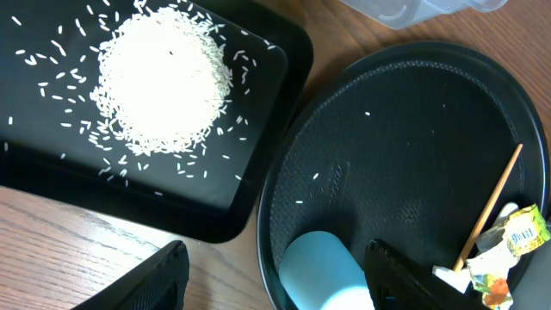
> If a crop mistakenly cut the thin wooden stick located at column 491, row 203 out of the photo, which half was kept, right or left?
Left.
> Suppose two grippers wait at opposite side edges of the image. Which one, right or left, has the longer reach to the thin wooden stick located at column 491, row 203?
Left.
